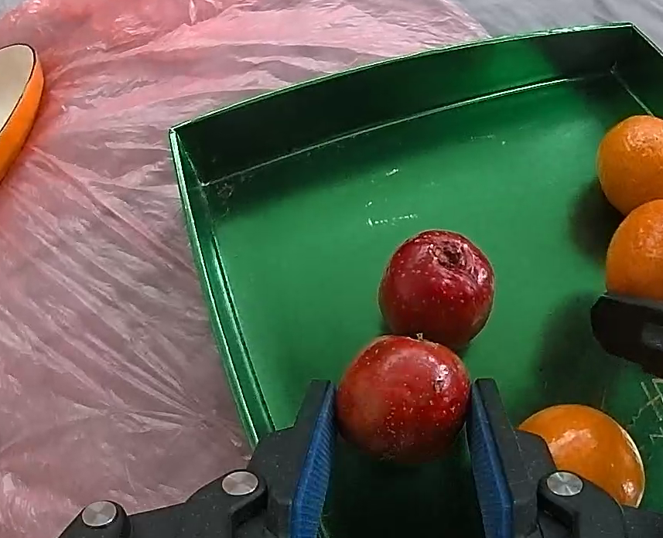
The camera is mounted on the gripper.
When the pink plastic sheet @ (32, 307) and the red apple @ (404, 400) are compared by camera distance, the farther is the pink plastic sheet.
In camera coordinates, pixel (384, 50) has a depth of 8.1 in.
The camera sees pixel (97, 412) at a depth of 5.7 in.
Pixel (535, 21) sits 8.7 in from the camera.
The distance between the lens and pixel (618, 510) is 2.4 in.
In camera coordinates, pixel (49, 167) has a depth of 8.0 in.
